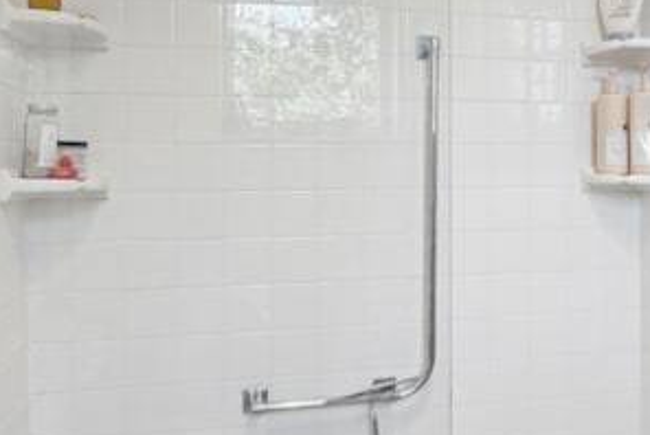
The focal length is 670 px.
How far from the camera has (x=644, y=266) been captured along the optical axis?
1671 mm

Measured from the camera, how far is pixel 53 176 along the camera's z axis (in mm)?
1256

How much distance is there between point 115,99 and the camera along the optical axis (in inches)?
50.1

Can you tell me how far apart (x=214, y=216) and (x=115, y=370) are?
36 centimetres

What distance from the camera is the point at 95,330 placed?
134 centimetres

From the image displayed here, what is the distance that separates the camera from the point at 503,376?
1.66 m

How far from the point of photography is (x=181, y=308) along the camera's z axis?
131cm

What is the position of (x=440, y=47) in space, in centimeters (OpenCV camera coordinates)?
(24, -35, 135)

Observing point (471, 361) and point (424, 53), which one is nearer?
point (424, 53)

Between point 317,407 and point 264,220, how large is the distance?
39 centimetres

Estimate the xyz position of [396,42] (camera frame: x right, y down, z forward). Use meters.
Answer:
(0.15, -0.35, 1.32)

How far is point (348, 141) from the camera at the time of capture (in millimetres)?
1301

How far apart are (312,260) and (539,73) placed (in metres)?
0.77

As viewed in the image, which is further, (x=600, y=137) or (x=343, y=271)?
(x=600, y=137)

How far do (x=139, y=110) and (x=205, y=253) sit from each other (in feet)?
0.97

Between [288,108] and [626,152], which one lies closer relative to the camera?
[288,108]

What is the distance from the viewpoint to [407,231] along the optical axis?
137 cm

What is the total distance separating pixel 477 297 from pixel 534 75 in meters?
0.57

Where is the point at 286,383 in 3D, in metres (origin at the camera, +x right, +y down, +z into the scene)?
(-0.07, 0.32, 1.34)

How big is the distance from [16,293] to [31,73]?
413 millimetres

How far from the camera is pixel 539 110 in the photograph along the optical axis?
1.62 metres
